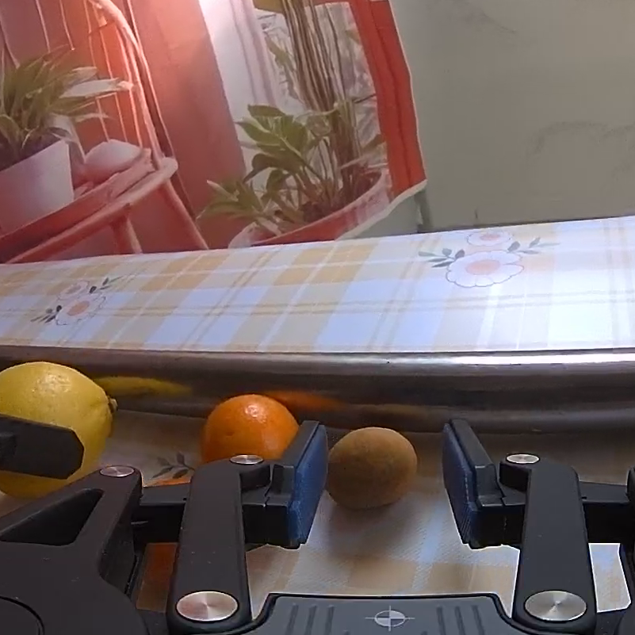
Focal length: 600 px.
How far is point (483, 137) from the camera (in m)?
1.230
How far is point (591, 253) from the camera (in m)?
0.286
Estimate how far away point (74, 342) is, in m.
0.327
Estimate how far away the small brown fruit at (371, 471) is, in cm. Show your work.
True size ≈ 2.6 cm
Edges: (371, 426), (371, 507)
Apparent size = 507 - 426 = 81 px
Distance = focal length · true size / apparent size = 600 · 2.6 / 81 = 19.3 cm
